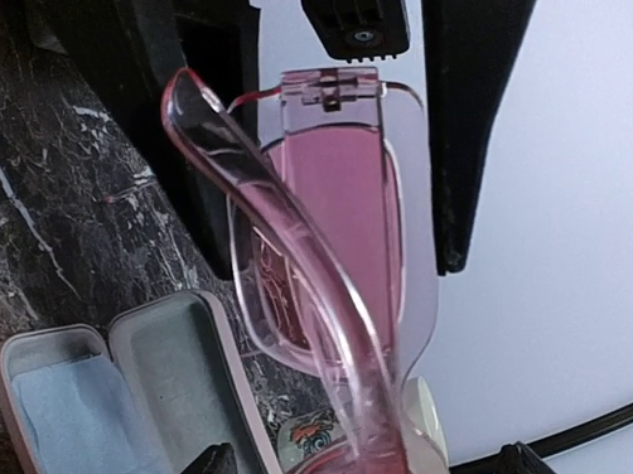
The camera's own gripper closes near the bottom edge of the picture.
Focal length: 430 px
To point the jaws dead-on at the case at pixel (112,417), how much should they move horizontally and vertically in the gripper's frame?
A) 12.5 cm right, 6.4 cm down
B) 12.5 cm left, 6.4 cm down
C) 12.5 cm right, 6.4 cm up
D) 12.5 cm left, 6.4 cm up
B) 12.5 cm left, 6.4 cm down
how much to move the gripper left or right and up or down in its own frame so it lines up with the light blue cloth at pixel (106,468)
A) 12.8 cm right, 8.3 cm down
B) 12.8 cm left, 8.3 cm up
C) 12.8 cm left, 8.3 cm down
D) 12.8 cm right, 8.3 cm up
C) 12.8 cm left, 8.3 cm down
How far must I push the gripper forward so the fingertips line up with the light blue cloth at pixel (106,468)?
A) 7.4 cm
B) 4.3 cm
B) 4.3 cm
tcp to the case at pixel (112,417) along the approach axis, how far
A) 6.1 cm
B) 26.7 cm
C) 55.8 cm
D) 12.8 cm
A) 6.1 cm
